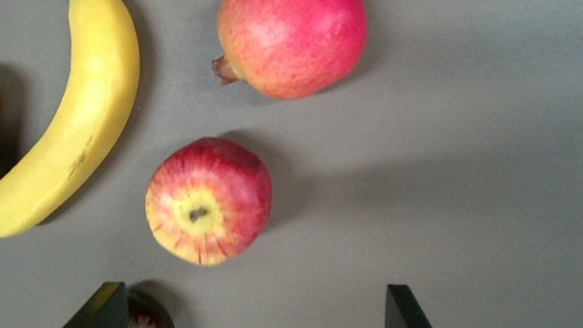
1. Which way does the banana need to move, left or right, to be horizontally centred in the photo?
right
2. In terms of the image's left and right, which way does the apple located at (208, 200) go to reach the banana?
left
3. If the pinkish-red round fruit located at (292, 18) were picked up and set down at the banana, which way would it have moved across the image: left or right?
left
